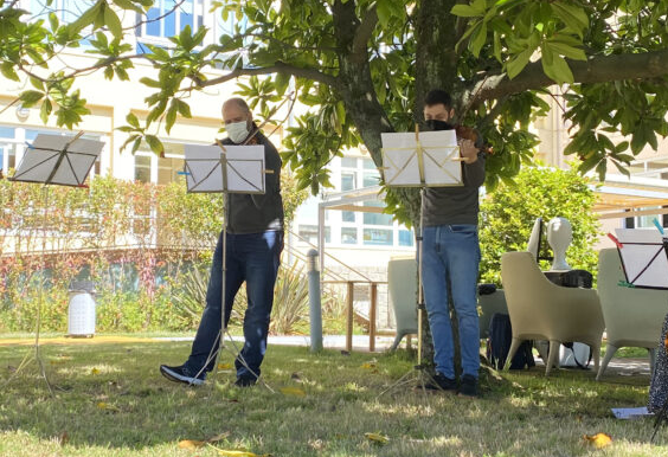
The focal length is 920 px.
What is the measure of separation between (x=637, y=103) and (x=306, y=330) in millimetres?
7530

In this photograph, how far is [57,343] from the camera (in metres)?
10.9

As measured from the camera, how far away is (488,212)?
1345 cm

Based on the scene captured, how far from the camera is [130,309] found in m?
13.9

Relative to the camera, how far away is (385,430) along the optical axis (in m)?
4.56

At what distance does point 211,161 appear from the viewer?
6.10 m

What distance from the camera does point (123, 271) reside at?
1438 centimetres

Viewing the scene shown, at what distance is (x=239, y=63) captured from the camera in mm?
7055

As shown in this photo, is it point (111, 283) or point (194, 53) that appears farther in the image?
point (111, 283)

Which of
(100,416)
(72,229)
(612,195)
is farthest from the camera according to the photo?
(612,195)

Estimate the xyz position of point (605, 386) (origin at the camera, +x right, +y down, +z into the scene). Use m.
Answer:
(2.10, 1.23, 7.40)

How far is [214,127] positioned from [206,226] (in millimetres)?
5811

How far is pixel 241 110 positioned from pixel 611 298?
11.7ft

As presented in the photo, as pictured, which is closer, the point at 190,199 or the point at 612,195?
the point at 190,199

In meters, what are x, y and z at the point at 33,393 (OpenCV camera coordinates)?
(-1.90, 1.05, 5.68)

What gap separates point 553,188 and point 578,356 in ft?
12.3

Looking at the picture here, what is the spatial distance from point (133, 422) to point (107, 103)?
590 inches

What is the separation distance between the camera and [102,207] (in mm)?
14348

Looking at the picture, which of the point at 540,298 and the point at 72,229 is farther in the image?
the point at 72,229

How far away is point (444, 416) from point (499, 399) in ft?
3.43

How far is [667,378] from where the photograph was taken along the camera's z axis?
5385 millimetres

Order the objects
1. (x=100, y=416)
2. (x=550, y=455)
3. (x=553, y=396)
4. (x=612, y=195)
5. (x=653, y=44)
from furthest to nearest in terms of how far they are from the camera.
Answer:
(x=612, y=195) > (x=653, y=44) > (x=553, y=396) > (x=100, y=416) > (x=550, y=455)

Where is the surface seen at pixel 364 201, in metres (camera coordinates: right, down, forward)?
(0.50, -0.46, 15.83)
